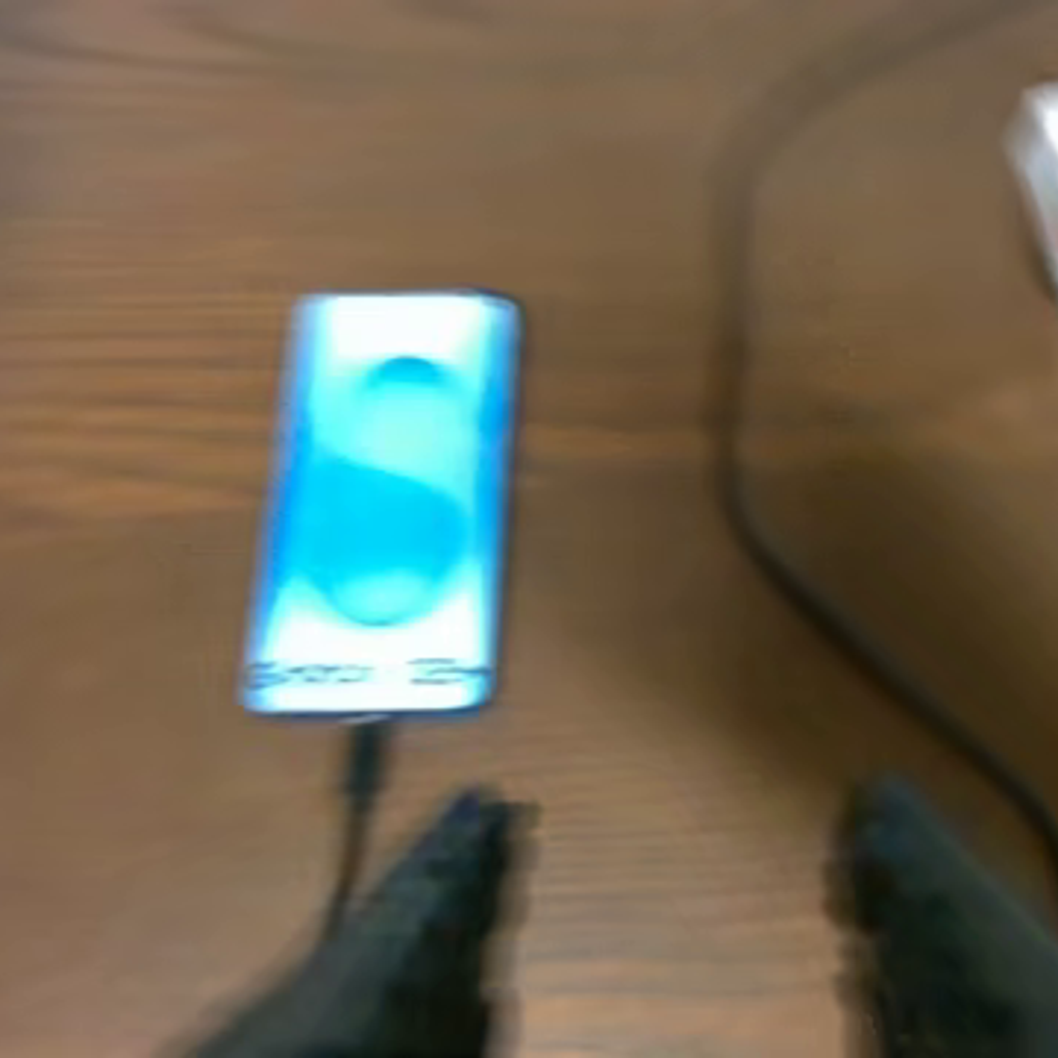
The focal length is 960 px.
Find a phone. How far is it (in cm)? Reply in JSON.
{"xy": [377, 612], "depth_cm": 30.6}
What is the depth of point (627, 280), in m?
0.372
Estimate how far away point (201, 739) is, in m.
0.298
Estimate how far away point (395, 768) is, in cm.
29.5
